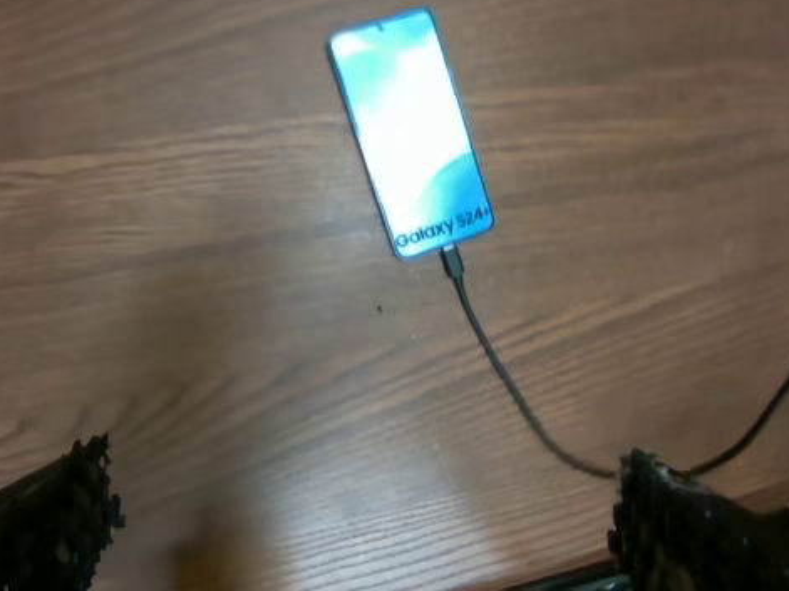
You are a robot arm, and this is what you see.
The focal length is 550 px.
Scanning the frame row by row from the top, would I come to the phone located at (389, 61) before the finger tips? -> Yes.
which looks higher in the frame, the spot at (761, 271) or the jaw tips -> The spot at (761, 271).
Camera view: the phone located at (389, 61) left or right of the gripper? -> Right.
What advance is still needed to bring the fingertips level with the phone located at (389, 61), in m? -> 0.326 m.
